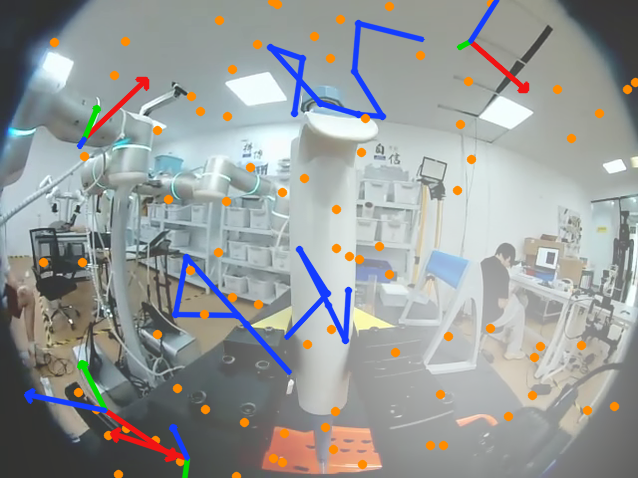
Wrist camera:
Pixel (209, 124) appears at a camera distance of 2.92 metres.
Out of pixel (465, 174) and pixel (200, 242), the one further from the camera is pixel (200, 242).
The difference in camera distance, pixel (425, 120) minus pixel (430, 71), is 0.98 metres.
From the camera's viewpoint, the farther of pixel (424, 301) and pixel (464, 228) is pixel (464, 228).
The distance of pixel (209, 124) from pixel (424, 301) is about 3.87 metres.
